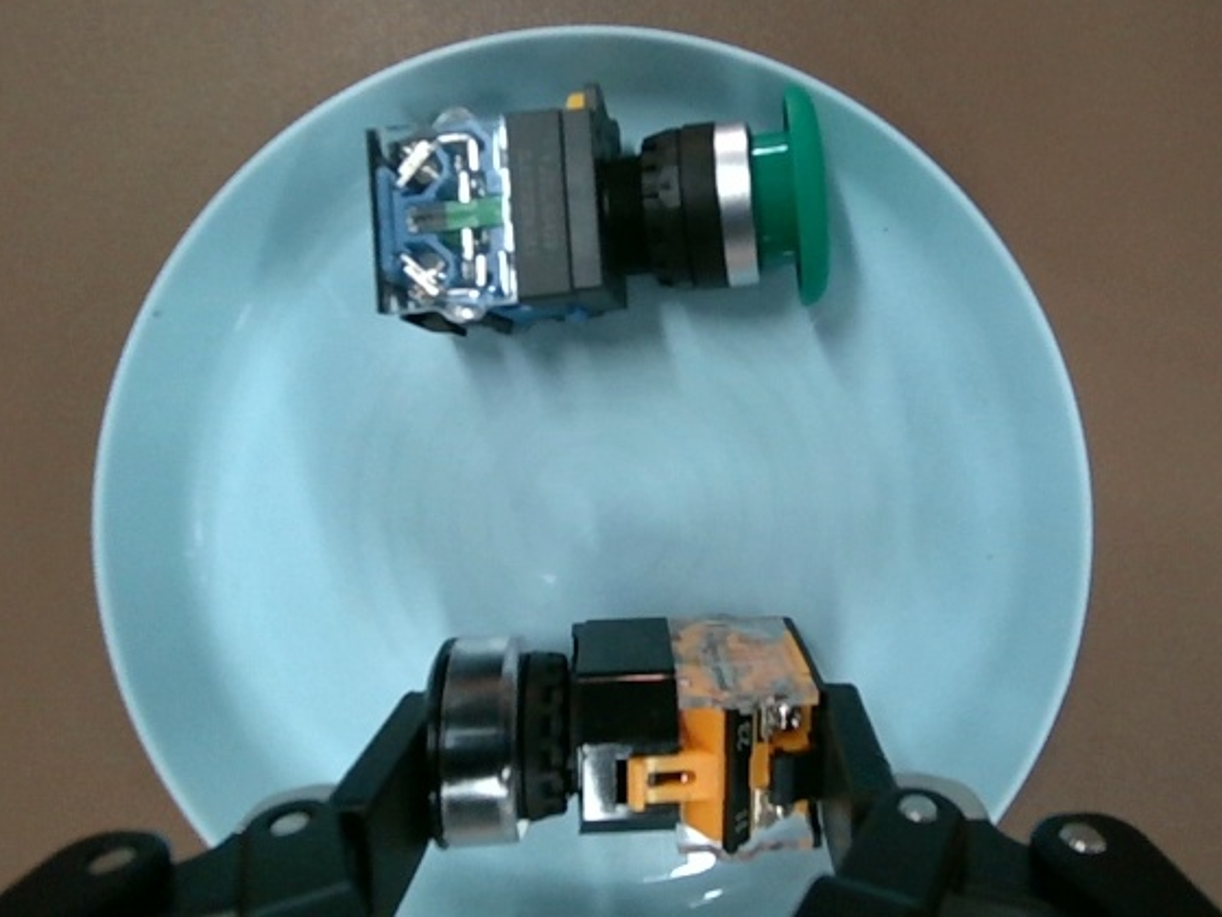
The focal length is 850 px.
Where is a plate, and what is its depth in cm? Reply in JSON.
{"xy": [341, 490], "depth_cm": 17.3}
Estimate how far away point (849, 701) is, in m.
0.147
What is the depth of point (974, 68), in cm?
17.0
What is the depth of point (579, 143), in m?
0.142
